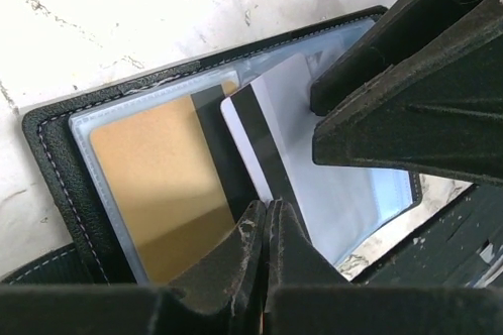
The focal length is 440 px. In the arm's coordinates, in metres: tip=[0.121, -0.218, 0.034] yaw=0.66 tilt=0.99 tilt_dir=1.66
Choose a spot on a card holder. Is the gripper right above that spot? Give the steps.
Card holder: at (52, 142)
Going straight down, the gripper lands at: (232, 199)
Error right in the picture ≈ -0.062 m
Error up in the picture ≈ 0.025 m
Picture right, in the arm's axes = (cos(yaw), sin(yaw)) = (cos(0.66), sin(0.66)) = (0.790, 0.613)
Picture up, in the arm's axes = (-sin(yaw), cos(yaw)) = (-0.613, 0.790)
Move = error right × picture right + error up × picture up = -0.062 × (0.790, 0.613) + 0.025 × (-0.613, 0.790) = (-0.064, -0.018) m
Goal = tip + move = (0.121, -0.218) + (-0.064, -0.018) = (0.057, -0.236) m
Distance to move = √((-0.064)² + (-0.018)²) = 0.066 m
Lined up (within 0.02 m)? 0.066 ≥ 0.02, so no
